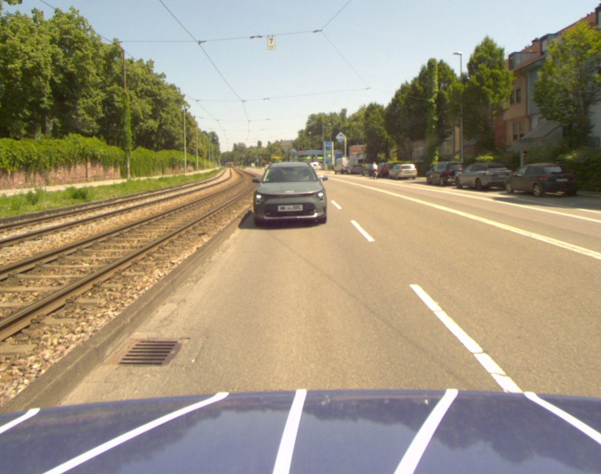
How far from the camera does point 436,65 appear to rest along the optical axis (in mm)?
41806

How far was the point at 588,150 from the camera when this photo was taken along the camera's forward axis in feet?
70.7

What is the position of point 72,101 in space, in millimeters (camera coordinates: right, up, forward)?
(-20069, 12020, 37896)

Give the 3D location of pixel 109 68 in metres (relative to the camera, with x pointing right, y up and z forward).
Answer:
(-21.41, 18.91, 47.64)

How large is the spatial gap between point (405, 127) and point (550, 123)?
1809 centimetres

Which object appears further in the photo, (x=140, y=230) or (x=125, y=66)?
(x=125, y=66)

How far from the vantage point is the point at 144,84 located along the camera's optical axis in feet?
193

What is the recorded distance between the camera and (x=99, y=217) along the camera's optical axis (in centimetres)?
1469

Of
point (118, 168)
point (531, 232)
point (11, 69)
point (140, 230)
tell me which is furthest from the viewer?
point (118, 168)

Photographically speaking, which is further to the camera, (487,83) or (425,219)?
(487,83)

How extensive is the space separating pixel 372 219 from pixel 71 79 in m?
35.6

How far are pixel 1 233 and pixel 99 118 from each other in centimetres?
4114

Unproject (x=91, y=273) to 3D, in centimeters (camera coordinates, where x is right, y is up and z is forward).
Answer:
(-333, -54, 731)

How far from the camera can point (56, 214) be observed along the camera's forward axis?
1453 centimetres

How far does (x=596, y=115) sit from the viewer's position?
26.2 metres

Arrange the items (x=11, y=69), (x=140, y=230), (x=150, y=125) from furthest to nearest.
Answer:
(x=150, y=125)
(x=11, y=69)
(x=140, y=230)

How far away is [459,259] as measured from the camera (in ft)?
24.6

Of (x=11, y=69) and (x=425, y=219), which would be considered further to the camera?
(x=11, y=69)

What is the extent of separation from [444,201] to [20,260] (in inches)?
562

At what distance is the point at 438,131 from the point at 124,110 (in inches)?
1320

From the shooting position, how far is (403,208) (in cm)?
1499

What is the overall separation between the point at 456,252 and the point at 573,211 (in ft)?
33.7

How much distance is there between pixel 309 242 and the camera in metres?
9.43
